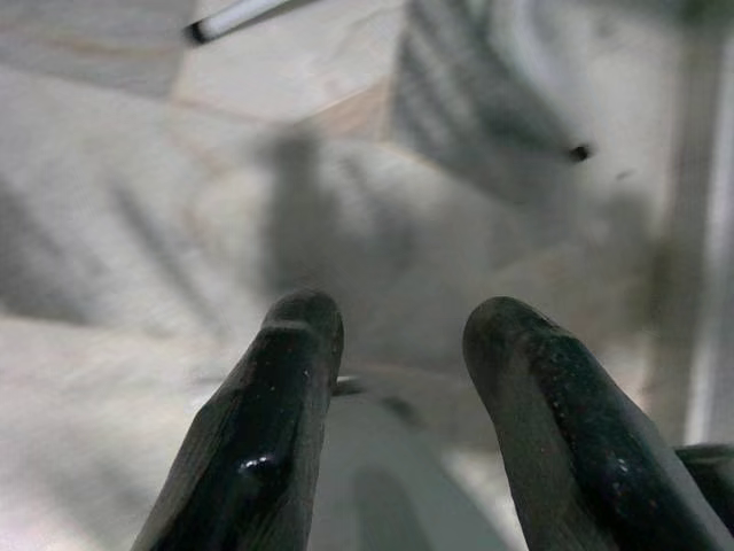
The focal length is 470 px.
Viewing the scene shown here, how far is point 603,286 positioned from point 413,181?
0.375 meters

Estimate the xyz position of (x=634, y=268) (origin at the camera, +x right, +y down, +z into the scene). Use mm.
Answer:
(439, -7, 784)

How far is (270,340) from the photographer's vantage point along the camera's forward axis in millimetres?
72

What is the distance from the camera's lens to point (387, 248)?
2.169 feet

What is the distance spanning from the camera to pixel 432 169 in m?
0.694

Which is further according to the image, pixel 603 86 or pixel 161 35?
pixel 603 86

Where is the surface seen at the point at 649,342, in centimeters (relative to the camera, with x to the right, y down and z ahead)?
(45.7, 11.7, 77.2)

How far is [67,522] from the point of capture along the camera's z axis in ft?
1.832

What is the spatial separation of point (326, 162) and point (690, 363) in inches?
24.89

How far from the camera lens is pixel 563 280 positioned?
0.770m

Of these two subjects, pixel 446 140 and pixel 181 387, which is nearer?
pixel 181 387

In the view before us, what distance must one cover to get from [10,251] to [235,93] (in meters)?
0.356

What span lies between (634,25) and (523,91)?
0.244 m

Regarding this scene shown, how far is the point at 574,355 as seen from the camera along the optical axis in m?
0.069

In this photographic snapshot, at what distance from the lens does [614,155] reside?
2.561 feet

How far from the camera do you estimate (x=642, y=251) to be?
786mm

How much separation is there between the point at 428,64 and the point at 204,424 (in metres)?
0.729

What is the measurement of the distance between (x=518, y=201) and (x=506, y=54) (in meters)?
0.237

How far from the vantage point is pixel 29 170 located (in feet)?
1.955

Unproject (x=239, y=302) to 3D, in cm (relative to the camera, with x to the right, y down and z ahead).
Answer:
(-18.1, 4.0, 61.8)

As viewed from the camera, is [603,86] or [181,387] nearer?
[181,387]
